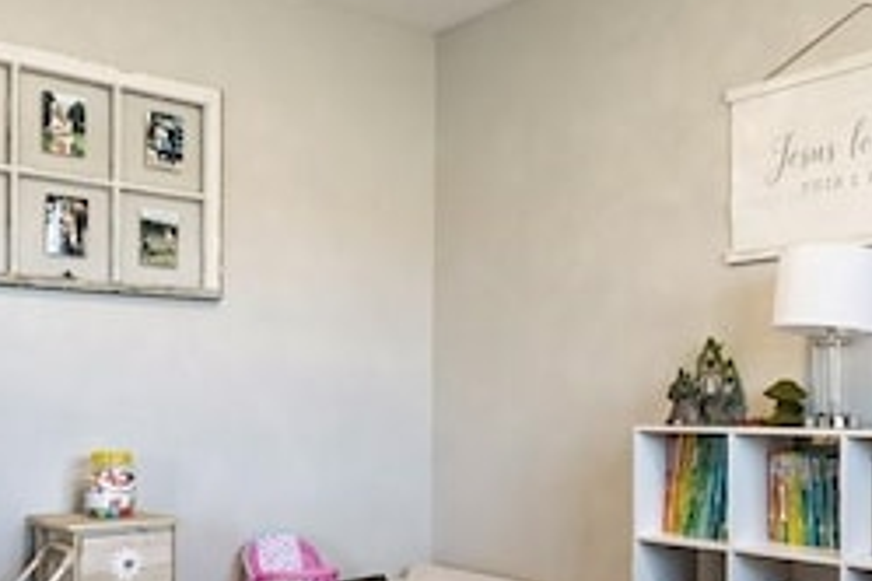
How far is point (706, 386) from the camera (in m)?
3.05
